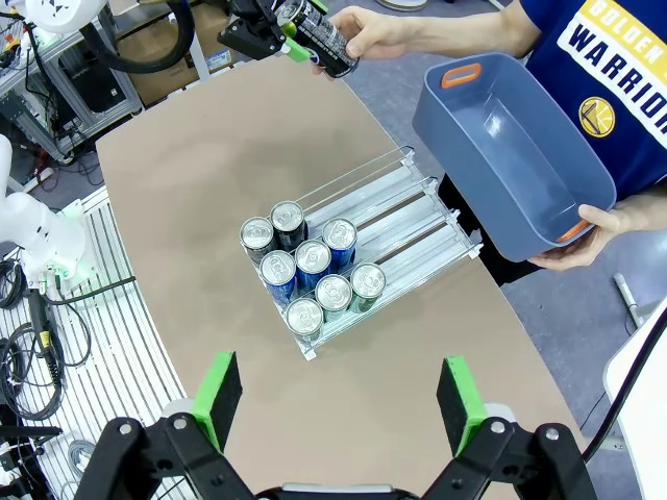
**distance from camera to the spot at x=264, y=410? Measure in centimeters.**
59.5 centimeters

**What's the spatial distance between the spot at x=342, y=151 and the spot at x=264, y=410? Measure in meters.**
0.524 meters

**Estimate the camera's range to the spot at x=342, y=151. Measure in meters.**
0.752 meters

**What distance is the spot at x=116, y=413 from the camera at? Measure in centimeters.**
69.5 centimeters

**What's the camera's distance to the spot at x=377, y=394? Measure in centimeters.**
60.9 centimeters

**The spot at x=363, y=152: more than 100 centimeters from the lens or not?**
No

